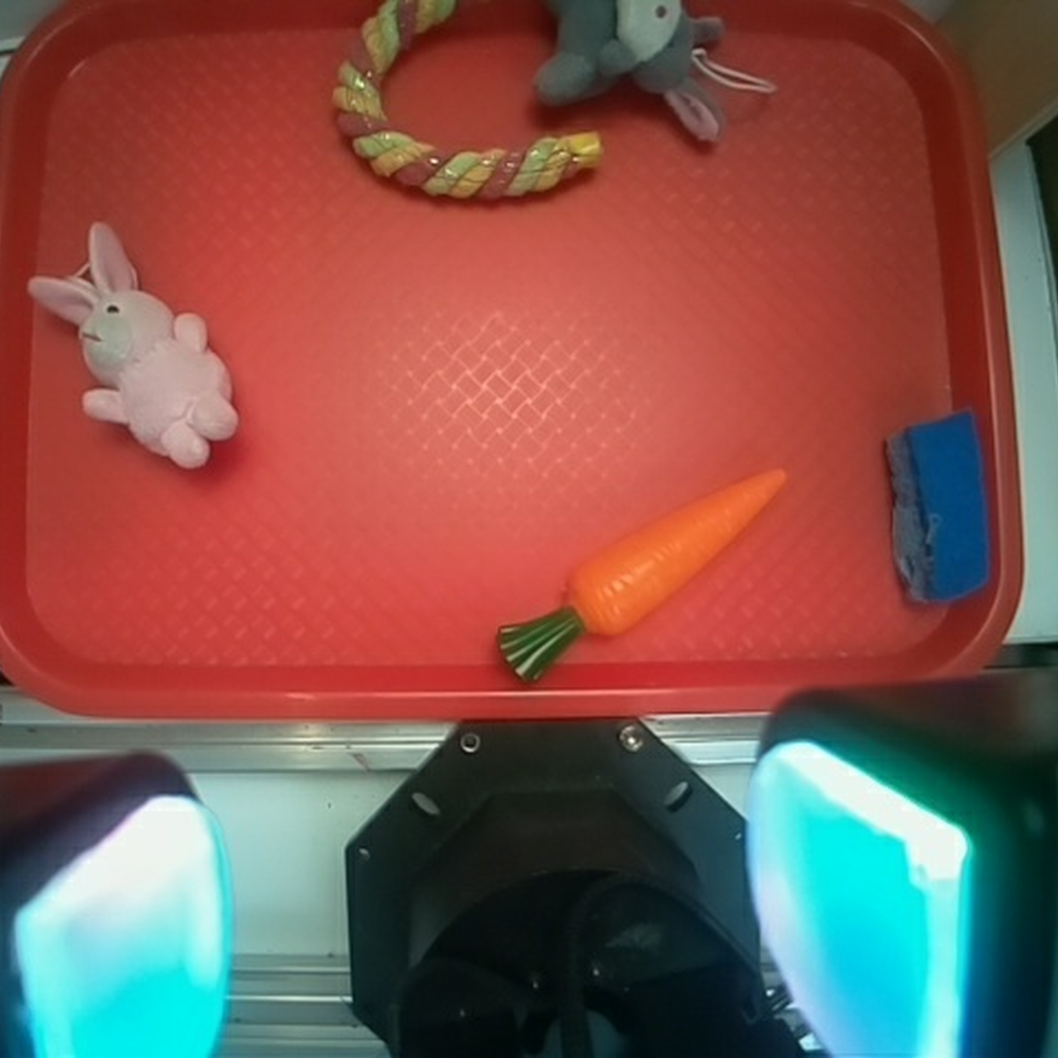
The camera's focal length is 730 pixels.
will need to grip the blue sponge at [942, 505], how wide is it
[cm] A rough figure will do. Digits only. 3
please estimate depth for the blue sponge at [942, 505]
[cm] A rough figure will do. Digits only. 26
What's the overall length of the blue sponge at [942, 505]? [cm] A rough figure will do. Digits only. 7
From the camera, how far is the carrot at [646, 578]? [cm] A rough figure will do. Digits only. 26
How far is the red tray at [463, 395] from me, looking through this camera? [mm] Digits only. 280
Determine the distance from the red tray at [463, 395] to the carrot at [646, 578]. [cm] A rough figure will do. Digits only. 10
